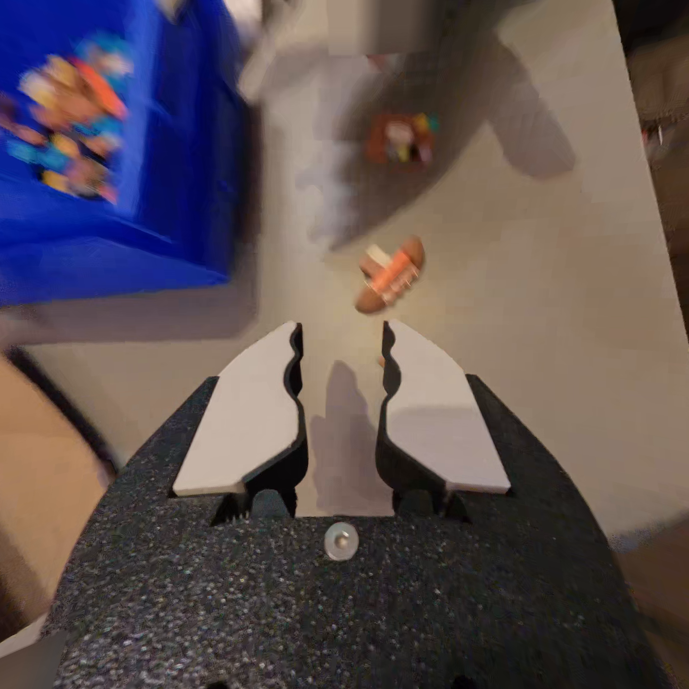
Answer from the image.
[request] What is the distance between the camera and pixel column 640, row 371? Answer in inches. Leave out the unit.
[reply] 6.6
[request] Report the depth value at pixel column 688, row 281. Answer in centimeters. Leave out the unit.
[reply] 19.2
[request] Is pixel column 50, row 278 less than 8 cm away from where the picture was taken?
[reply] no
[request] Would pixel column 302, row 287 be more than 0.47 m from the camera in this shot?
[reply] no
